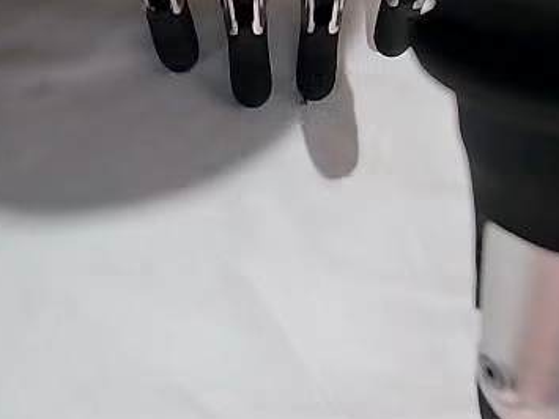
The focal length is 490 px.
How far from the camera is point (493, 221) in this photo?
0.07 m

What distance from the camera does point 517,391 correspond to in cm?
8.0

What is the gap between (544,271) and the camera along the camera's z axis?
0.218 feet

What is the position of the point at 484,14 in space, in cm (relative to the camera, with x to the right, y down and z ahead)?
(2.2, -2.1, 5.4)

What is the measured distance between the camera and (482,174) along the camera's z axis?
2.60 inches

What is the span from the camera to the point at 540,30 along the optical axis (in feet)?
0.17

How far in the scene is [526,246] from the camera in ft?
0.22

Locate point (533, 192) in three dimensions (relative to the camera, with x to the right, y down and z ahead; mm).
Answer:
(31, -2, 61)

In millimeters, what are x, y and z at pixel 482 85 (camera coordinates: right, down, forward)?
(23, -14, 58)

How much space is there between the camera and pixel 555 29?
0.05 meters

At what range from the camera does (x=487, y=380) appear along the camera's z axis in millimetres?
85

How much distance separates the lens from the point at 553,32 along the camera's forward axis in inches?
2.02
